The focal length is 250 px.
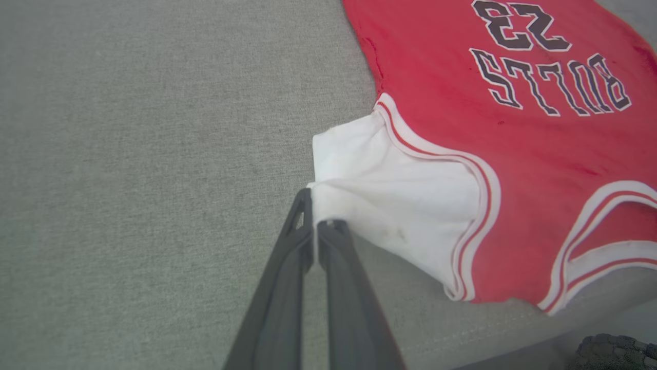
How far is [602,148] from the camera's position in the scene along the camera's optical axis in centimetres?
19.1

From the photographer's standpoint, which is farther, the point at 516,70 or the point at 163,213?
the point at 516,70

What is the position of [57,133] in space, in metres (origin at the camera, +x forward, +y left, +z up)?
(0.169, 0.194, 0.030)

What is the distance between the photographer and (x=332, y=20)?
0.772 ft

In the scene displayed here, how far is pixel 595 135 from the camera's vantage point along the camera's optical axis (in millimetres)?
198

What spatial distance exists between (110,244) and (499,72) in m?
0.321

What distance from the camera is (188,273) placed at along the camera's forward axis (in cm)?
14.3

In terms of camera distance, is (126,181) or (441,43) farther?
(441,43)

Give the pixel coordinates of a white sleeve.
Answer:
[390,190]

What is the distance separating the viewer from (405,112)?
0.188m

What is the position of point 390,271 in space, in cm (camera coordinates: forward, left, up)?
(15.3, -3.9, -5.9)

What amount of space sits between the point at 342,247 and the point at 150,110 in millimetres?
184

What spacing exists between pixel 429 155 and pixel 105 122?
0.756ft

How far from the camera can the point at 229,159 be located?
0.168m

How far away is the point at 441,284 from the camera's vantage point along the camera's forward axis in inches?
6.01

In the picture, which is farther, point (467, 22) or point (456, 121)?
point (467, 22)

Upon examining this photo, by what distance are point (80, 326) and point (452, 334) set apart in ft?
0.699

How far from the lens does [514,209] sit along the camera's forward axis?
16.0 centimetres
